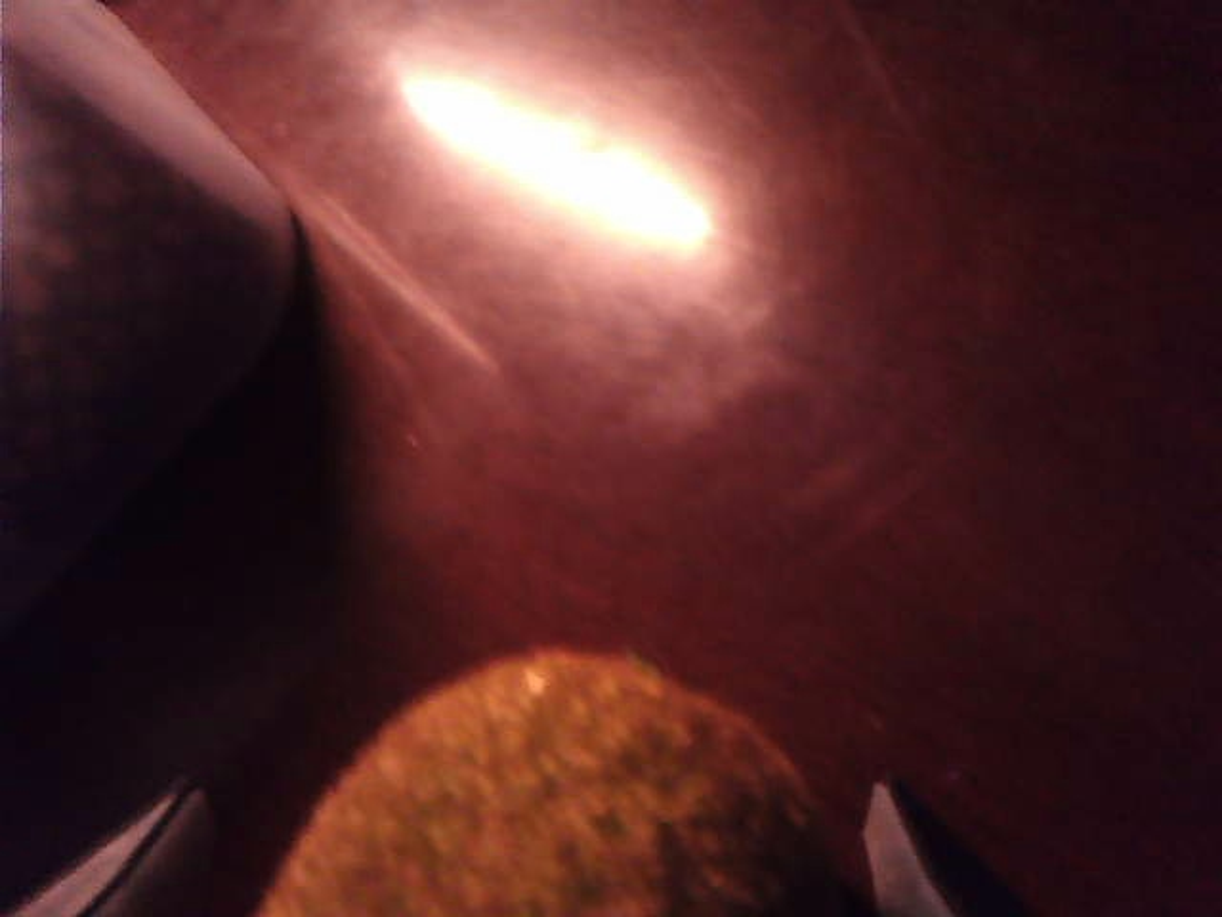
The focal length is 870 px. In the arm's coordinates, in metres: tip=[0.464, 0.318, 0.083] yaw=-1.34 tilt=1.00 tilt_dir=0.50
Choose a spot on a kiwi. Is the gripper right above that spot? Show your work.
Kiwi: at (558, 784)
Spot straight below the gripper: (540, 793)
Gap right in the picture ~ 0.013 m
Gap up in the picture ~ 0.000 m
Picture right, in the arm's axes = (cos(yaw), sin(yaw)) = (cos(-1.34), sin(-1.34)) = (0.229, -0.973)
Picture up, in the arm's axes = (-sin(yaw), cos(yaw)) = (0.973, 0.229)
Move = gap right * picture right + gap up * picture up = 0.013 * (0.229, -0.973) + 0.000 * (0.973, 0.229) = (0.003, -0.013) m
Goal = tip + move = (0.464, 0.318) + (0.003, -0.013) = (0.467, 0.305) m
Distance to move = sqrt(0.003**2 + (-0.013)**2) = 0.013 m
Lined up (within 0.02 m)? 0.013 < 0.02, so yes
